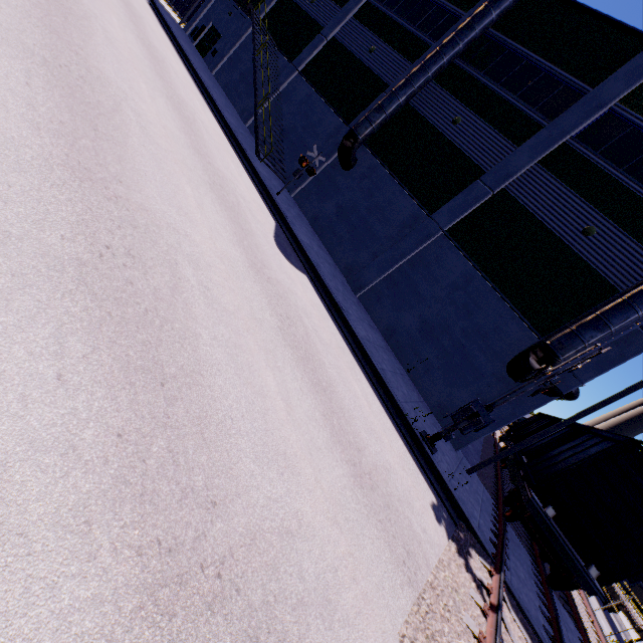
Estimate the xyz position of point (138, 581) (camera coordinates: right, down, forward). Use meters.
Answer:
(-1.25, 1.77, 2.20)

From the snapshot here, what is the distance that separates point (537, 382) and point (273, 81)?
981 inches

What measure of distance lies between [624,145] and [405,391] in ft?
41.3

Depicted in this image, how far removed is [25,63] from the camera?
5.03 metres

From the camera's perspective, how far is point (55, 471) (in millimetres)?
2197

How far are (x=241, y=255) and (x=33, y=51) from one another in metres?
4.76

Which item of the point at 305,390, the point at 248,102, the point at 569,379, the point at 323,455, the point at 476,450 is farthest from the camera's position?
the point at 248,102

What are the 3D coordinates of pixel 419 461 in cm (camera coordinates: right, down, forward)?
(266, 380, 873)

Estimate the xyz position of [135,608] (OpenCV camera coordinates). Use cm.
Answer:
(-121, 187, 210)

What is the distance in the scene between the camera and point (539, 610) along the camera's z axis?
27.7 feet

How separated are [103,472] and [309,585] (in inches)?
93.8

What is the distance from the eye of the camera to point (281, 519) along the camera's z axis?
11.7 ft

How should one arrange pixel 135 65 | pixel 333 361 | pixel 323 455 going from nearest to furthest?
pixel 323 455 → pixel 333 361 → pixel 135 65

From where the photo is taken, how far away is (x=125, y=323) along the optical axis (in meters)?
3.48

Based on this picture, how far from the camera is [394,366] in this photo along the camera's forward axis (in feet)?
42.3

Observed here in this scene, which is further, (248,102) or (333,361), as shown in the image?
(248,102)

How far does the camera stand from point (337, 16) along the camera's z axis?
20.6 metres

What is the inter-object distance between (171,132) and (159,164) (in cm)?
287

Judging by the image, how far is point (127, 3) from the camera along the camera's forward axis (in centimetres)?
1578

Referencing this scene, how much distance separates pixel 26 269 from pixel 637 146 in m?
18.2

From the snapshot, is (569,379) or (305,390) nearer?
(305,390)

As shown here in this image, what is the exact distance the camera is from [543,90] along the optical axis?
46.2 feet

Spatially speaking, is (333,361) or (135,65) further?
(135,65)
